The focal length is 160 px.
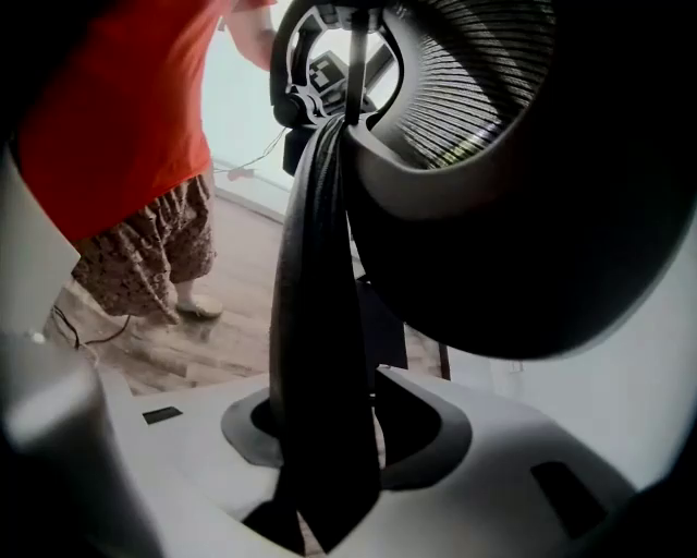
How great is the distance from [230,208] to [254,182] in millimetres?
334

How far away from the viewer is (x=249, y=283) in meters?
0.923

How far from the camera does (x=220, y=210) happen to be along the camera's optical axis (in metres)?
0.989

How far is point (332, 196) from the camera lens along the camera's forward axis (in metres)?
0.078

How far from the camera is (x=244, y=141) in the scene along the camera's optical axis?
3.212ft

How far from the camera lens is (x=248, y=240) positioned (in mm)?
1040

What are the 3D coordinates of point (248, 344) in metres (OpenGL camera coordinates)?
(-0.530, -0.353, -0.760)

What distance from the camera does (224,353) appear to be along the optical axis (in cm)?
66.9

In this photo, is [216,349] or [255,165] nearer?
[216,349]

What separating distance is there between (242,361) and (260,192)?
1.244m

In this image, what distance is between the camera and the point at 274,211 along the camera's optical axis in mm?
1200

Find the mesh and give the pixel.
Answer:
(479, 77)

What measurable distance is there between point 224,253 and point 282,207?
1.944ft

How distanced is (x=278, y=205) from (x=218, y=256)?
629mm

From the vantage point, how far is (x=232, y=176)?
1.093 metres

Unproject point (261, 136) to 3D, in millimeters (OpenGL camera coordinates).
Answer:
(-694, 1131, -982)

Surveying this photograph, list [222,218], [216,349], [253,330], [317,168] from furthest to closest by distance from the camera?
[222,218] → [253,330] → [216,349] → [317,168]

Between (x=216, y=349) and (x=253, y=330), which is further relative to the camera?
(x=253, y=330)
